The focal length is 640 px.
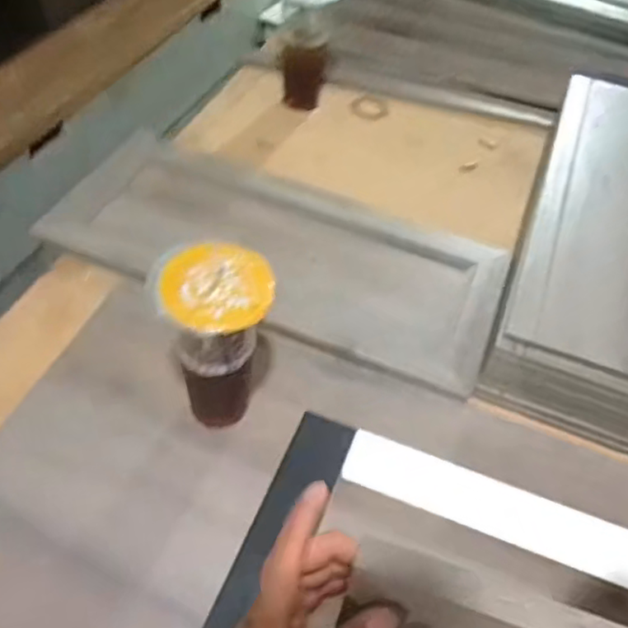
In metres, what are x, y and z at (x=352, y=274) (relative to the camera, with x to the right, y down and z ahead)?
(0.045, -0.046, 0.751)

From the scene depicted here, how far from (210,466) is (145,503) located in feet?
0.22

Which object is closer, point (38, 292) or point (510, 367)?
point (510, 367)

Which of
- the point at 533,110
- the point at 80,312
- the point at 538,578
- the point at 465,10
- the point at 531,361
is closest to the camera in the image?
the point at 538,578

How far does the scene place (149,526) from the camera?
1.796 ft

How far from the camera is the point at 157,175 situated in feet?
2.62

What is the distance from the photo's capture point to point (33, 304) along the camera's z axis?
0.69m

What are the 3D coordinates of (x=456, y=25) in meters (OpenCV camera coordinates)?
(0.239, -0.484, 1.072)

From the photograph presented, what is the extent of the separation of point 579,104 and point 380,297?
42.1 centimetres

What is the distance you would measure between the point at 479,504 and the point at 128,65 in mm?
1663

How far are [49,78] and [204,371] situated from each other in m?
1.48

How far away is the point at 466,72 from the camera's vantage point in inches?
40.84

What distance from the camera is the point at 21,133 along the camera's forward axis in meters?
1.65

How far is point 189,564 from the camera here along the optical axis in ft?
1.73

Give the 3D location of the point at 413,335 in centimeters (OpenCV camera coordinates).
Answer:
(10.8, 2.3, 69.2)

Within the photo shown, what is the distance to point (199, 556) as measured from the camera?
0.53 m

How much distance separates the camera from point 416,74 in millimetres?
1031

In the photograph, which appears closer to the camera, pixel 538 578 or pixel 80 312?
pixel 538 578

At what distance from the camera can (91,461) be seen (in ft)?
1.92

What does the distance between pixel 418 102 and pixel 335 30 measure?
0.19 metres

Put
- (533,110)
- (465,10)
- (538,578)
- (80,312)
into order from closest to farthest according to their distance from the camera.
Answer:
(538,578), (80,312), (533,110), (465,10)

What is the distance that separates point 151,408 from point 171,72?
143.5 cm

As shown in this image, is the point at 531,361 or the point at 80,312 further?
the point at 80,312
